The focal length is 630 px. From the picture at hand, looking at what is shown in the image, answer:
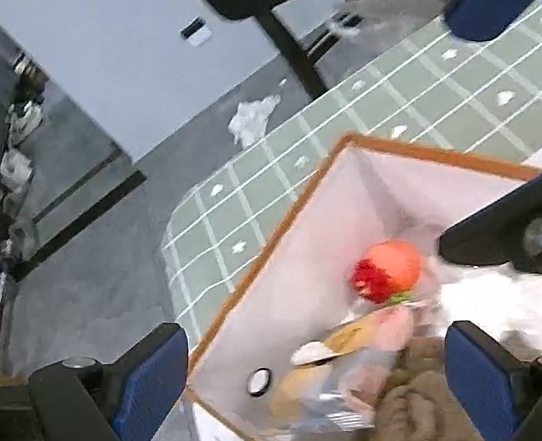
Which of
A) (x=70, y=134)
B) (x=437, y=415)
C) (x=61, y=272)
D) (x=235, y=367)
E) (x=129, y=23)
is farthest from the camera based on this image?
(x=70, y=134)

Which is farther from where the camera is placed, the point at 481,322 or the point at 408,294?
the point at 408,294

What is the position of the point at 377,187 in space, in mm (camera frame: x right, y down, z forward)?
(79, -25, 461)

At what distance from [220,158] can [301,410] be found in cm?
168.7

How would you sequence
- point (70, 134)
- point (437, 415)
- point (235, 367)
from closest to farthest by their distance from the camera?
point (437, 415), point (235, 367), point (70, 134)

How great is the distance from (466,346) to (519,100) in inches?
16.94

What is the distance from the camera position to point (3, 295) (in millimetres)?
2302

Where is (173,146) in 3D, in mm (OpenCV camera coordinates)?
(-353, -263, 2228)

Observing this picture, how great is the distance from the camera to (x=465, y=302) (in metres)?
0.341

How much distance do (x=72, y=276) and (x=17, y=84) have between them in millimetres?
1916

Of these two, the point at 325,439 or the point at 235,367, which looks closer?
the point at 325,439

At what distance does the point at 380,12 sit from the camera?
82.5cm

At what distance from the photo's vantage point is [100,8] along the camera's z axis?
182.7 cm

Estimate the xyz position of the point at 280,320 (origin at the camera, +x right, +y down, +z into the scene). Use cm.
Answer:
(0.6, 7.1, 43.7)

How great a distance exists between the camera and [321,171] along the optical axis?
0.432m

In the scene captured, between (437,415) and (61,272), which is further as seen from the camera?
(61,272)

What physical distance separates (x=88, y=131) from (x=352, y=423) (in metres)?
2.665

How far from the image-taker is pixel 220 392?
16.17 inches

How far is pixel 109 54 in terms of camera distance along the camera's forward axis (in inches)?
76.27

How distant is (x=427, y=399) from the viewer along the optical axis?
1.040ft

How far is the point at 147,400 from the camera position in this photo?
4.60 inches

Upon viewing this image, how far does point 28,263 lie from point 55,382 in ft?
8.307

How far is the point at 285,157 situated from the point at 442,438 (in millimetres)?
378
